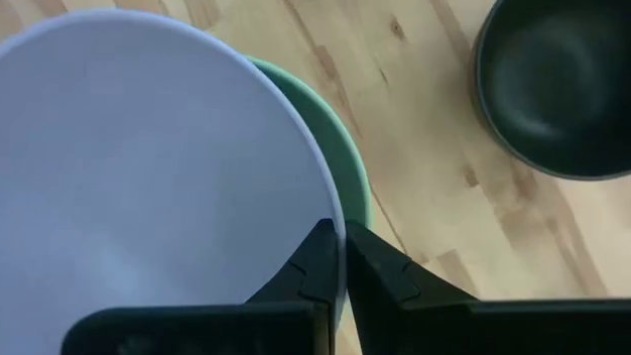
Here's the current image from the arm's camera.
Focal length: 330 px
In terms of distance to the camera, which is greater: the spot at (x=575, y=262) or the spot at (x=231, y=88)? Format: JSON Answer: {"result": "spot at (x=575, y=262)"}
I'd like to know the distance between the spot at (x=240, y=217) and the spot at (x=231, y=88). Give it in cm. Format: JSON Answer: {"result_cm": 5.1}
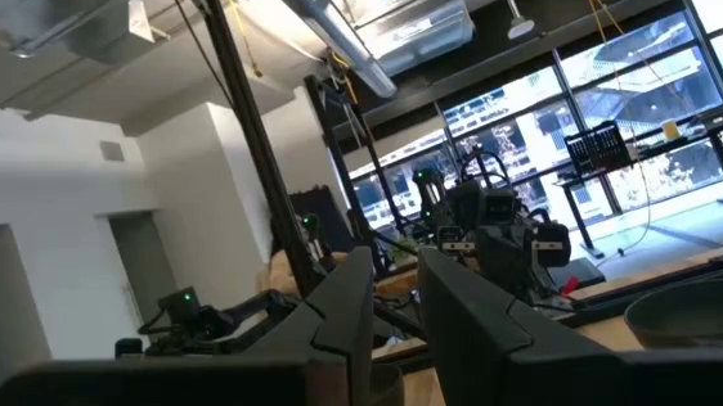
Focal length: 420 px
In terms of distance to the camera, which is greater: the spot at (x=228, y=139) or the spot at (x=259, y=25)? Format: JSON Answer: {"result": "spot at (x=228, y=139)"}
I'd like to know the distance between the spot at (x=638, y=233) and the spot at (x=67, y=76). Give it in cm. Format: JSON Answer: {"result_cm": 519.9}
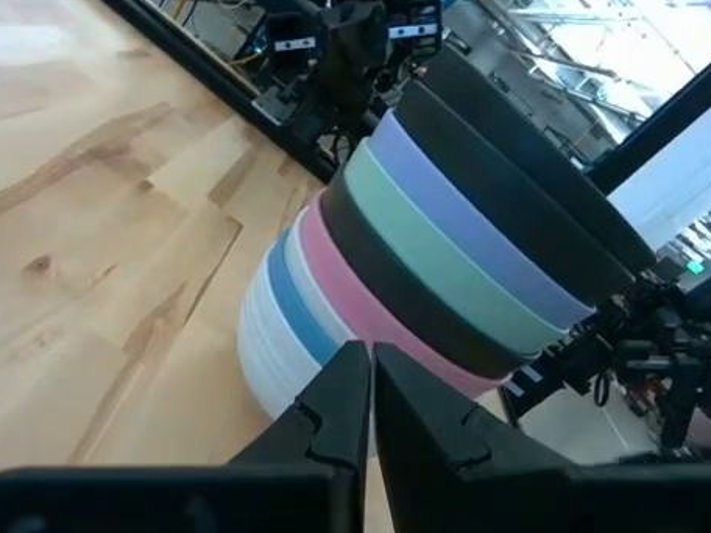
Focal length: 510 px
In terms of distance to the camera, which is greater: the spot at (x=495, y=435) or the spot at (x=535, y=161)? Format: JSON Answer: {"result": "spot at (x=535, y=161)"}
I'd like to know the distance between the spot at (x=663, y=338) and the spot at (x=495, y=435). Give it in cm. Format: JSON Answer: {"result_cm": 92.3}
